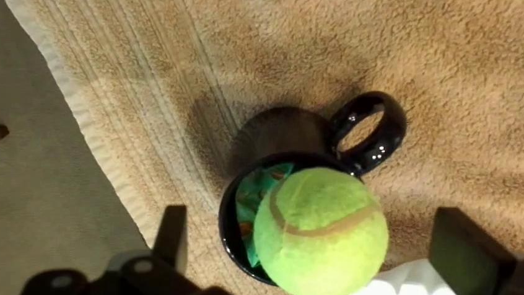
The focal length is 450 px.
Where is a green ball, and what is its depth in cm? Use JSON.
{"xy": [321, 235], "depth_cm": 19.2}
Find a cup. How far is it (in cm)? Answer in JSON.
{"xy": [288, 136], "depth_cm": 25.5}
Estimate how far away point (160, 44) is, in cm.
30.0
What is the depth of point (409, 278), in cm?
28.5
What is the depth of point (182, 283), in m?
0.106
